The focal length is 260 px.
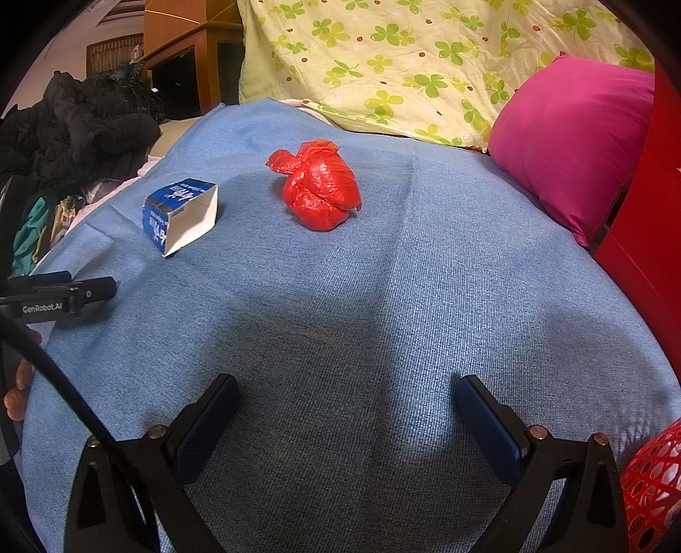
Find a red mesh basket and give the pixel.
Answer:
(651, 489)

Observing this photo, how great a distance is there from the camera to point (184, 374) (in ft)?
0.37

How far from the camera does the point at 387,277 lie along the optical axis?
0.15m

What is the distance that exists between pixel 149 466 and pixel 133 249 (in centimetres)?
25.3

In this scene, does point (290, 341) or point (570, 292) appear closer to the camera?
point (290, 341)

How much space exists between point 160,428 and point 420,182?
0.30 metres

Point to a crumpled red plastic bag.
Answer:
(321, 189)

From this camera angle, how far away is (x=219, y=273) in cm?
16.5

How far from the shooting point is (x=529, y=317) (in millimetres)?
136

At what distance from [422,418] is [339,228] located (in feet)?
0.48

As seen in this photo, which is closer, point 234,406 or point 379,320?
point 234,406

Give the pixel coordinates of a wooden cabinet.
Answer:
[183, 55]

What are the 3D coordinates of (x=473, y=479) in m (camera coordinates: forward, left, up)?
(0.079, -0.053, -0.074)

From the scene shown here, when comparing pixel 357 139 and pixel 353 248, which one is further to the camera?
pixel 357 139

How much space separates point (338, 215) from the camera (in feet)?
0.60

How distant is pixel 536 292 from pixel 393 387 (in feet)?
0.43

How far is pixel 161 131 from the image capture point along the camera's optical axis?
51.0cm

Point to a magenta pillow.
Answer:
[566,140]

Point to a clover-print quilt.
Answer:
(425, 55)

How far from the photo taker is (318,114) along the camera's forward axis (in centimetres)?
49.9

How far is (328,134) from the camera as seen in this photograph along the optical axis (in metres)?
0.47

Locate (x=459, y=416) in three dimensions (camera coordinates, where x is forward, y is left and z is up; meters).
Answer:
(0.099, -0.050, -0.051)

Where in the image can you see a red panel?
(651,191)
